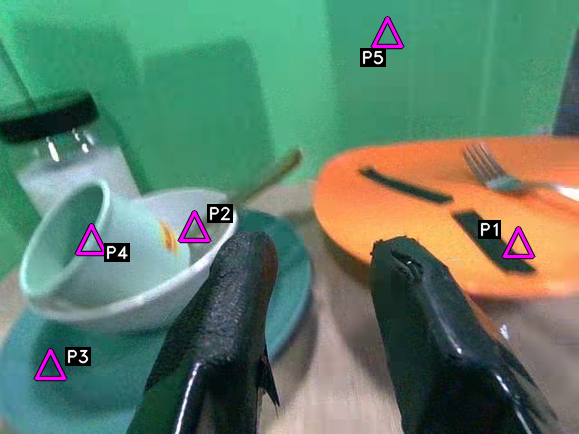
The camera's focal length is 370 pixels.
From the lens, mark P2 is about 11 inches away.
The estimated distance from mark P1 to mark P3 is 12 inches.
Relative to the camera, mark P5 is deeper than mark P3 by 5 inches.
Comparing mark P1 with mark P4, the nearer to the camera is mark P4.
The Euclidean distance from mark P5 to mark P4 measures 13 inches.
